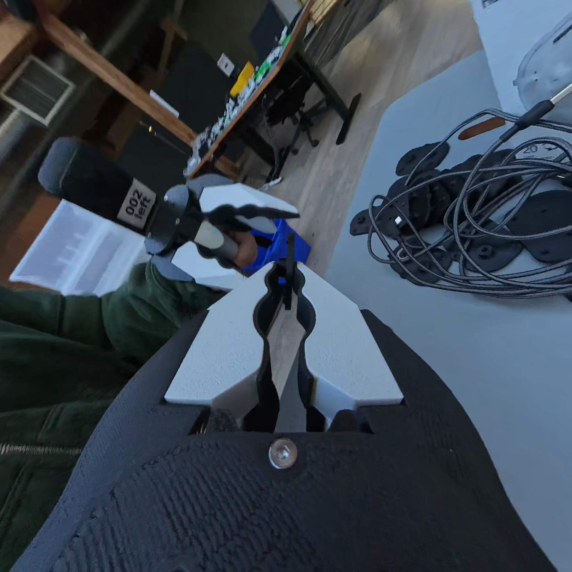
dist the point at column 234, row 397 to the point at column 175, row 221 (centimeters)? 19.8 centimeters
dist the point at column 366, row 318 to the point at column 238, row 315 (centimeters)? 4.9 centimeters
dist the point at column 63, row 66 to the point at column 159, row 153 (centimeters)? 144.7 centimeters
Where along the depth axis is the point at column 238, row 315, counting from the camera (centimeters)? The depth is 9.4 centimeters.
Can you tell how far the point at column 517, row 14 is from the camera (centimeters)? 14.7 centimeters.
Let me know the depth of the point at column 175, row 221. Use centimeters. Maybe 22.0 centimeters.
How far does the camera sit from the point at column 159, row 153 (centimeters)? Somewhere near 438.8 centimeters.
